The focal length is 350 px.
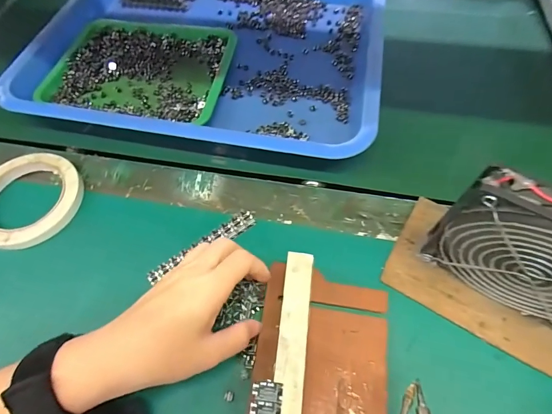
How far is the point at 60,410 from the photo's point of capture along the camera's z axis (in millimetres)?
197

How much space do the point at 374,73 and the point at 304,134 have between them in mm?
106

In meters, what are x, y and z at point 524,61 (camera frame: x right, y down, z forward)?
(0.330, -0.194, 0.464)

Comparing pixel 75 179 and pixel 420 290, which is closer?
pixel 420 290

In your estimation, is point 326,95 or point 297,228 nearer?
point 297,228

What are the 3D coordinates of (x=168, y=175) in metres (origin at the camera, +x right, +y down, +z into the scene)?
(-0.114, -0.033, 0.365)

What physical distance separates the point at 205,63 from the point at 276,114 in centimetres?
12.3

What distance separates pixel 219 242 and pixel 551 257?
225 mm

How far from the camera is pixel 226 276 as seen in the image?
0.829 ft

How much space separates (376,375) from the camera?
0.271 metres

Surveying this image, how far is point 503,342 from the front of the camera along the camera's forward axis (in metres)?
0.287

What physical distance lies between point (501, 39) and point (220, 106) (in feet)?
1.341

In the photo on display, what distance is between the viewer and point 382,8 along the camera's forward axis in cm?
45.1

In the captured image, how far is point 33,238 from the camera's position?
321 mm

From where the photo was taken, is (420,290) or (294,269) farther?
(420,290)

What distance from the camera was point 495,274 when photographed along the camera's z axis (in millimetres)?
270

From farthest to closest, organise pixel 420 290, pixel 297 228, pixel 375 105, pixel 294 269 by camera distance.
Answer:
pixel 375 105
pixel 297 228
pixel 420 290
pixel 294 269

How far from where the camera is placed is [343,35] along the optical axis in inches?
18.69

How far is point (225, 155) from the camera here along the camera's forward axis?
1.248ft

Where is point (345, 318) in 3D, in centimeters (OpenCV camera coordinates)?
(5.5, 8.9, 28.6)

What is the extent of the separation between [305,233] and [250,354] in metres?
0.116

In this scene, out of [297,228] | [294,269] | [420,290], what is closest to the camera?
[294,269]

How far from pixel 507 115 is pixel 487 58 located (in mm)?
100
